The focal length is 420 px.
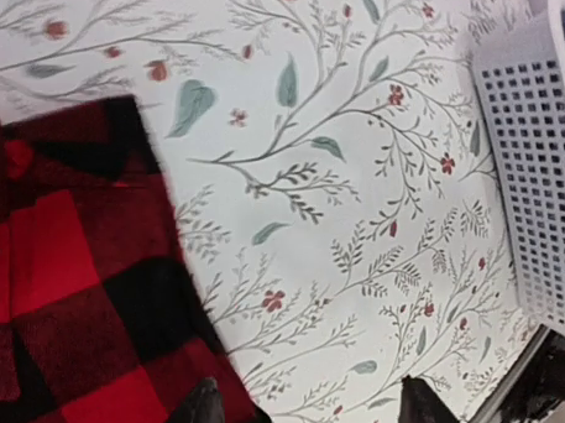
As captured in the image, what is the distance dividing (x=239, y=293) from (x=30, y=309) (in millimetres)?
108

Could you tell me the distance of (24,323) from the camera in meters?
0.161

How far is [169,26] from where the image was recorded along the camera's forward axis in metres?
0.194

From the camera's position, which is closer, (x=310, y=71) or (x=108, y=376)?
(x=108, y=376)

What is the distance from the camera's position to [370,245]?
272 millimetres

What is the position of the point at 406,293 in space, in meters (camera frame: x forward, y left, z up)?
(0.294, -0.089, -0.061)

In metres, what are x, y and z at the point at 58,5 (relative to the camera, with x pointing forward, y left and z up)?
(0.164, 0.108, 0.095)

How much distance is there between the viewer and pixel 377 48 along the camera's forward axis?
0.887ft

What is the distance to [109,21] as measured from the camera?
0.584 ft

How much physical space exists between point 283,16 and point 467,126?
7.54 inches

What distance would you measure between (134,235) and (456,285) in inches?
10.27

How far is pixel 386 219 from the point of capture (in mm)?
279

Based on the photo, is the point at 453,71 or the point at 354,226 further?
the point at 453,71

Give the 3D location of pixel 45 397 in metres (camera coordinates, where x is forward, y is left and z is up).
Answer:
(0.164, 0.111, -0.088)

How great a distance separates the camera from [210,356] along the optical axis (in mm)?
210

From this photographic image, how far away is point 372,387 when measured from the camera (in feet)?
0.925

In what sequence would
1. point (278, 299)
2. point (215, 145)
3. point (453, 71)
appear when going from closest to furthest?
1. point (215, 145)
2. point (278, 299)
3. point (453, 71)

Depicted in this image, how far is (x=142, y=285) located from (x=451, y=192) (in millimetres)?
244

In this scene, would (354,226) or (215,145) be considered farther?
(354,226)

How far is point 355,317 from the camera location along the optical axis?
0.269 meters

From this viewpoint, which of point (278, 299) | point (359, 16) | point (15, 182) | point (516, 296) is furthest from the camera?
point (516, 296)

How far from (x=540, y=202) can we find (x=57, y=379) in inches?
14.29

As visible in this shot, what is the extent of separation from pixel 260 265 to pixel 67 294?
103 mm
